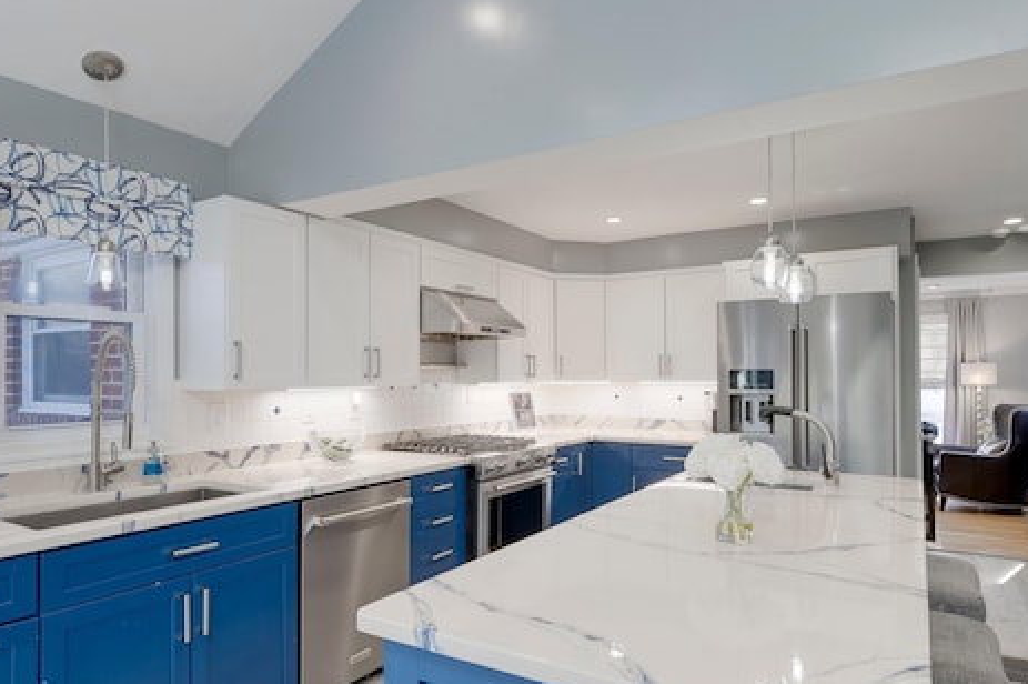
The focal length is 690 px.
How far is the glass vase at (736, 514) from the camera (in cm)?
189.1
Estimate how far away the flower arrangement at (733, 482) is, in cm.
187.6
